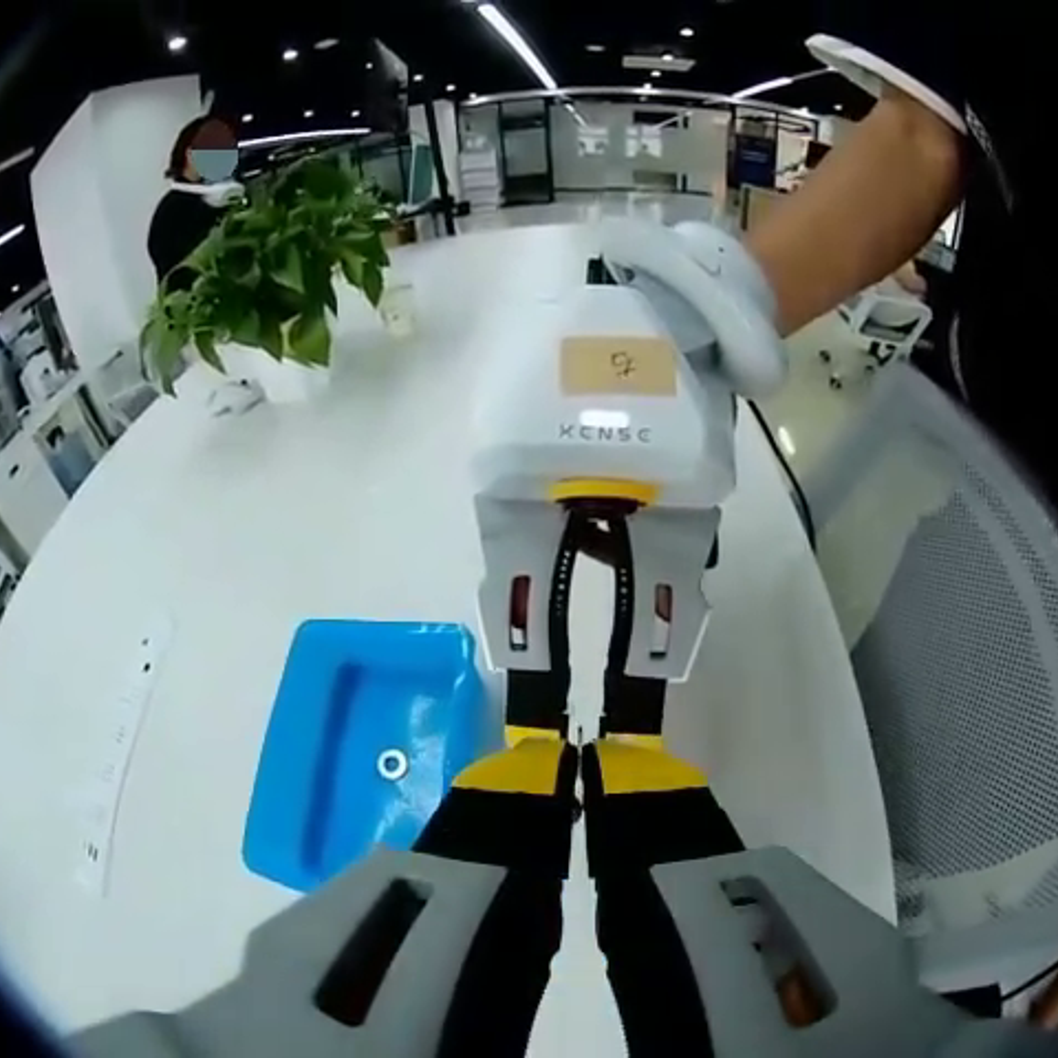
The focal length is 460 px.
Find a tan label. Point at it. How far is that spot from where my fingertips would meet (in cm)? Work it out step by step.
Where the fingertips would meet: at (585, 746), depth ~ 11.6 cm
Tan label: at (598, 364), depth ~ 9.7 cm
Ahead = object depth - fingertip depth = 9.7 - 11.6 = -1.9 cm
Right of the fingertips ~ 0.2 cm
Down from the fingertips ~ -9.4 cm
Total distance = sqrt(ahead**2 + right**2 + down**2) = sqrt((-1.9)**2 + 0.2**2 + (-9.4)**2) = 9.6 cm
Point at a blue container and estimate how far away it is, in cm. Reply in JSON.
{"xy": [378, 721], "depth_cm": 26.3}
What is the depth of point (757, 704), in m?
0.264
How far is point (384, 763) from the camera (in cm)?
24.2
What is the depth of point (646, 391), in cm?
9.5
